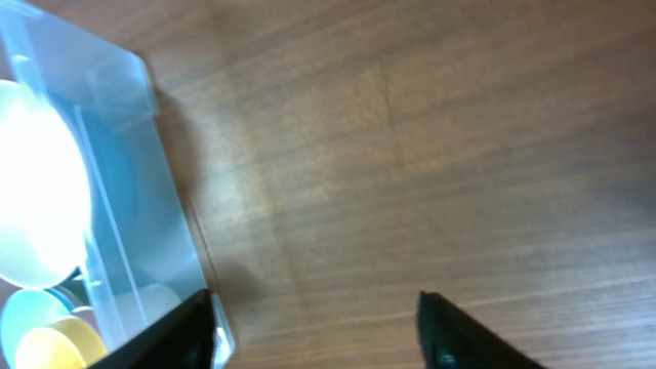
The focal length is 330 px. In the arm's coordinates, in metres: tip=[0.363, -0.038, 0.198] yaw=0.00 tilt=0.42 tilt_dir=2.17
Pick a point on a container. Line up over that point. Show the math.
Container: at (83, 78)
Where the gripper would land: (383, 203)
Offset right in the picture ≈ -0.242 m
Offset up in the picture ≈ 0.105 m
Picture right, in the arm's axes = (cos(yaw), sin(yaw)) = (cos(0.00), sin(0.00)) = (1.000, 0.000)
Picture up, in the arm's axes = (-sin(yaw), cos(yaw)) = (0.000, 1.000)
Move = offset right * picture right + offset up * picture up = -0.242 * (1.000, 0.000) + 0.105 * (0.000, 1.000) = (-0.242, 0.105) m
Target = tip + move = (0.363, -0.038) + (-0.242, 0.105) = (0.121, 0.067) m
Length of the move = sqrt((-0.242)^2 + 0.105^2) = 0.264 m
Already lined up (within 0.02 m)? 0.264 >= 0.02, so no
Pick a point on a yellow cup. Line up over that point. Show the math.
Yellow cup: at (59, 346)
Where the gripper would land: (383, 203)
Offset right in the picture ≈ -0.227 m
Offset up in the picture ≈ -0.101 m
Picture right, in the arm's axes = (cos(yaw), sin(yaw)) = (cos(0.00), sin(0.00)) = (1.000, 0.000)
Picture up, in the arm's axes = (-sin(yaw), cos(yaw)) = (0.000, 1.000)
Move = offset right * picture right + offset up * picture up = -0.227 * (1.000, 0.000) + (-0.101) * (0.000, 1.000) = (-0.227, -0.101) m
Target = tip + move = (0.363, -0.038) + (-0.227, -0.101) = (0.136, -0.139) m
Length of the move = sqrt((-0.227)^2 + (-0.101)^2) = 0.248 m
Already lined up (within 0.02 m)? 0.248 >= 0.02, so no
